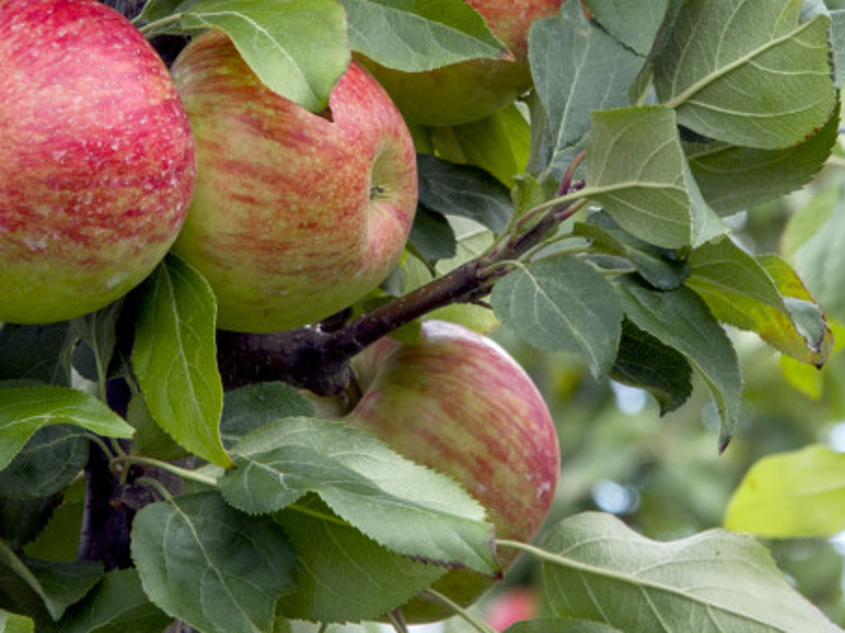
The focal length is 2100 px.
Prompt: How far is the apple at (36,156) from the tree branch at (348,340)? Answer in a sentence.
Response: The distance is about 11.8cm.

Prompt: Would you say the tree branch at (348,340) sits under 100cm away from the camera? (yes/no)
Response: Yes.

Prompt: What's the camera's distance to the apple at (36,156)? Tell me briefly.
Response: Somewhere near 47.6cm.

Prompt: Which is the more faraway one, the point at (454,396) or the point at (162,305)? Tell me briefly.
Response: The point at (454,396).

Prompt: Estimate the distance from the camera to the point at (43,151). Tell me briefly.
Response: About 47.6cm.

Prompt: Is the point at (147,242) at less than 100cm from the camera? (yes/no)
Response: Yes.

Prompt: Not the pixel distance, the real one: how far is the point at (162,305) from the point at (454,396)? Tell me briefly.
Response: Estimated: 12.1cm.

